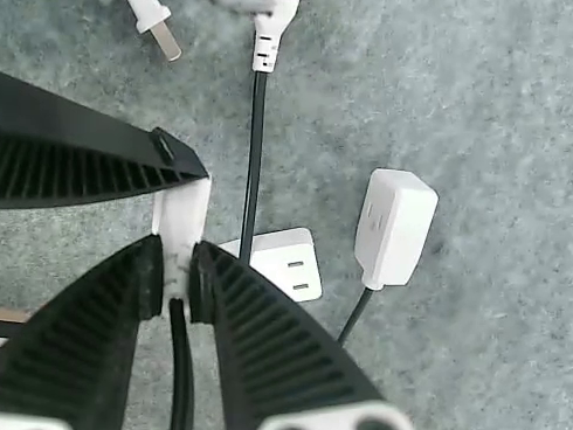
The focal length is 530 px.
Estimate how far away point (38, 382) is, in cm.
8.0
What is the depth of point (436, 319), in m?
0.284
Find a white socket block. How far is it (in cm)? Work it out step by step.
Position in the image: (395, 222)
Edges: (358, 223), (425, 239)
Span in pixels = sqrt((425 - 358)^2 + (239 - 223)^2) = 69 px
Actual span ≈ 3.2 cm
Distance from the camera = focal length * actual span / span in pixels = 530 * 3.2 / 69 = 24.6 cm
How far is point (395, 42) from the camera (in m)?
0.236
